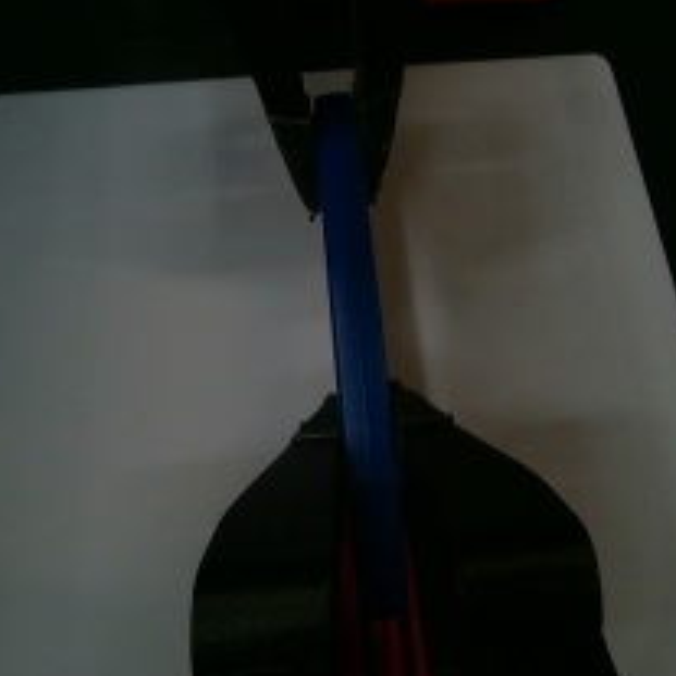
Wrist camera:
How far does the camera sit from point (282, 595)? about 7.1cm
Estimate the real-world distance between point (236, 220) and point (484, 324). about 9.1cm
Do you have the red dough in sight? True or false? false
